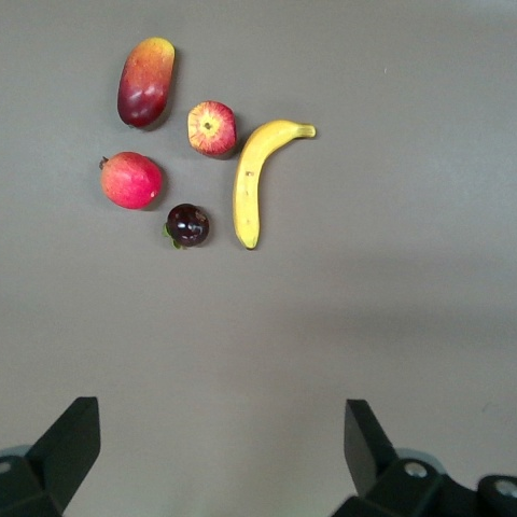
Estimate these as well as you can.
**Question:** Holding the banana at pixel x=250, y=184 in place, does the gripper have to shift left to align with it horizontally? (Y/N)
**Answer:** N

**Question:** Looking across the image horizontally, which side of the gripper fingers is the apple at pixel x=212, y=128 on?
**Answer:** left

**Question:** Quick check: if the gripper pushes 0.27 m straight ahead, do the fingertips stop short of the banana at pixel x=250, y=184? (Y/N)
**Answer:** Y

